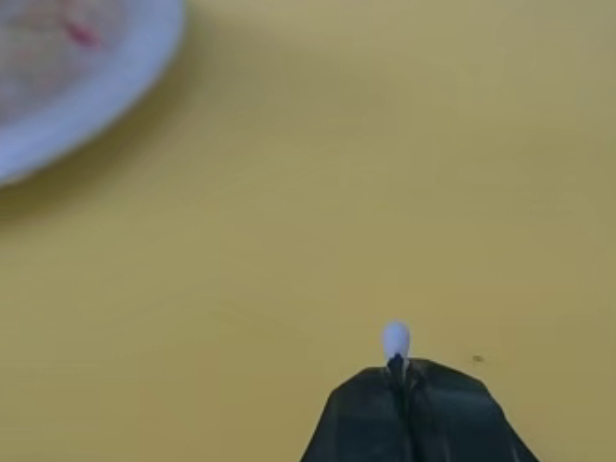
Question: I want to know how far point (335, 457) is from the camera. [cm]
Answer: Roughly 7.0 centimetres from the viewpoint.

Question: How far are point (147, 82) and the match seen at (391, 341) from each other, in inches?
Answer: Somewhere around 3.9 inches.

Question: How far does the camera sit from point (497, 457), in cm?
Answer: Somewhere near 6.9 centimetres.

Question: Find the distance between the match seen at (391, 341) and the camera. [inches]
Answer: It's about 4.6 inches away.

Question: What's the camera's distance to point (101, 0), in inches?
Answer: Its depth is about 7.3 inches.

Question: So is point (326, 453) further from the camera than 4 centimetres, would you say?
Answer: yes

